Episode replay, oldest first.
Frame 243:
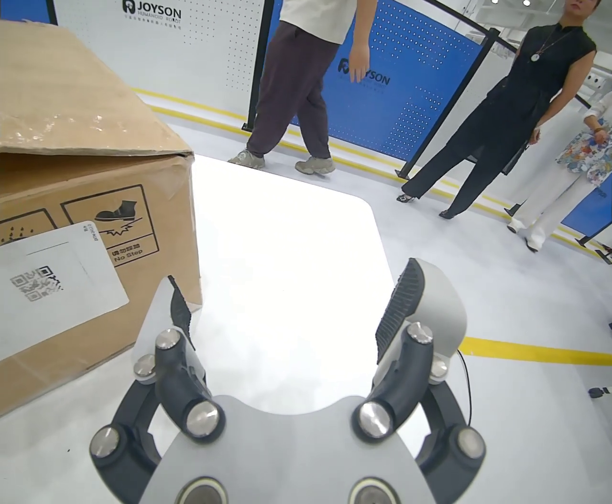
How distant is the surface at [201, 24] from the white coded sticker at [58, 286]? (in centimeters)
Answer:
It's about 215 centimeters.
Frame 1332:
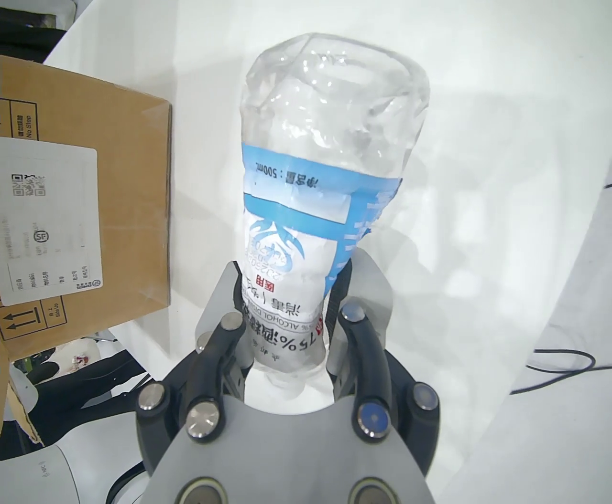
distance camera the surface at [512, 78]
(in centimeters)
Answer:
I'd estimate 9 centimeters.
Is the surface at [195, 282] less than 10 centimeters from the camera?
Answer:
No
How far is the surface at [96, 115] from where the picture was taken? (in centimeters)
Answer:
It's roughly 17 centimeters from the lens.
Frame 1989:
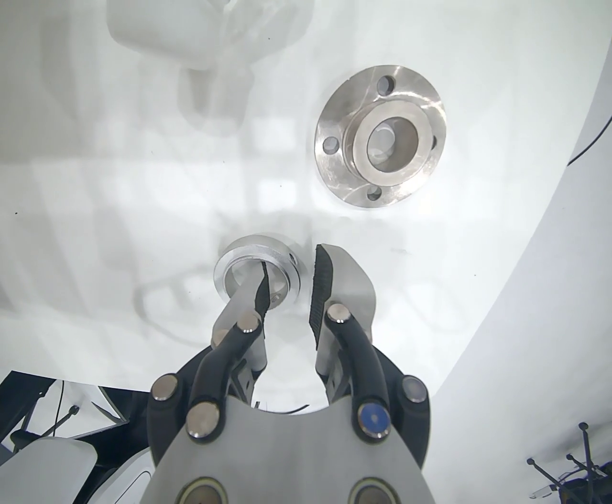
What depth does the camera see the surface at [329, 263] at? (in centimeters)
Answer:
The surface at [329, 263] sits about 11 centimeters away.
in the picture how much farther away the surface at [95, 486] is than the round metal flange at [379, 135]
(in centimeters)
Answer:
Just about 24 centimeters.
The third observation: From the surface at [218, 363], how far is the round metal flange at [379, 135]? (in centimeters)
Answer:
Around 11 centimeters.
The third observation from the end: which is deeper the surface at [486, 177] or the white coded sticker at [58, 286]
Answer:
The farther one is the surface at [486, 177].
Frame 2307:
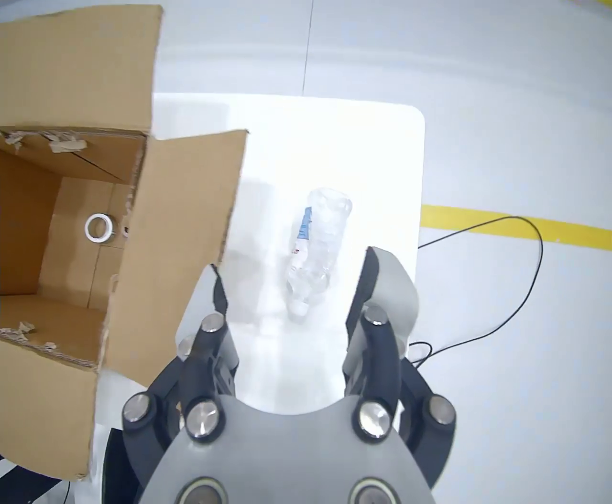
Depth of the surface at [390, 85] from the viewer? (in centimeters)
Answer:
The depth is 104 centimeters.
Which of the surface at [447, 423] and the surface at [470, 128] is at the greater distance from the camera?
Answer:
That's the surface at [470, 128].
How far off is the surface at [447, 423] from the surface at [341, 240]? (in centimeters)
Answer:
Somewhere around 26 centimeters.
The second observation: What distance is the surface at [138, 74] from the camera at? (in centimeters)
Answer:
Roughly 25 centimeters.
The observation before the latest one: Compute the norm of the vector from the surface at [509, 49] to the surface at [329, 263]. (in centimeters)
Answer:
12 centimeters or so.
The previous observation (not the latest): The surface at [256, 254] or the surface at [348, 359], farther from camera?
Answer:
The surface at [256, 254] sits farther back.
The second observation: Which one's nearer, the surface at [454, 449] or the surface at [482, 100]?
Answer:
Closer: the surface at [482, 100]
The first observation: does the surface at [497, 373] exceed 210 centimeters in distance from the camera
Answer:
No
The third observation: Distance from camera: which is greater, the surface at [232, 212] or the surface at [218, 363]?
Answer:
Looks like the surface at [232, 212].
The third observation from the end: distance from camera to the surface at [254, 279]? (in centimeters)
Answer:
Close to 9 centimeters.
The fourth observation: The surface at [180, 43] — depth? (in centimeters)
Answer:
Roughly 112 centimeters.
